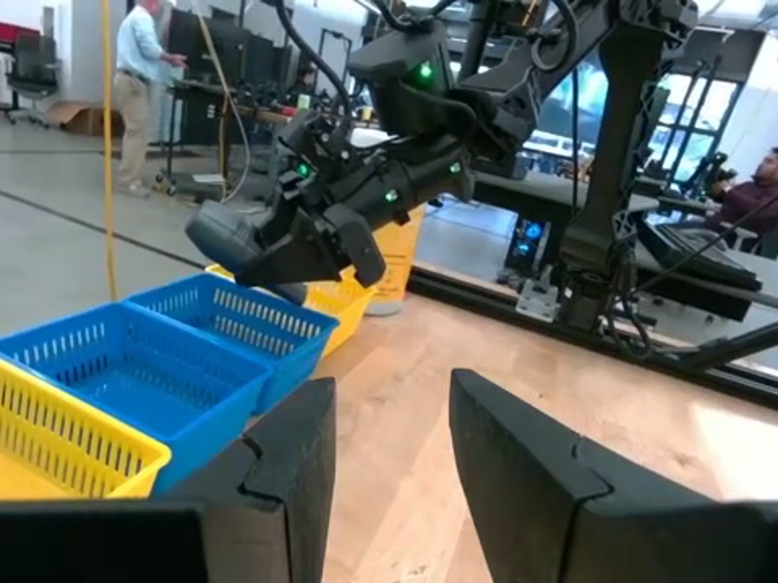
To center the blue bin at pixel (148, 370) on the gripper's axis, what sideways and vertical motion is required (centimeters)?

It's 16.7 cm to the left and 14.4 cm down in the gripper's frame.

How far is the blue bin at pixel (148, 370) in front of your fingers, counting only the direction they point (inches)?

Close to 11.0 in.

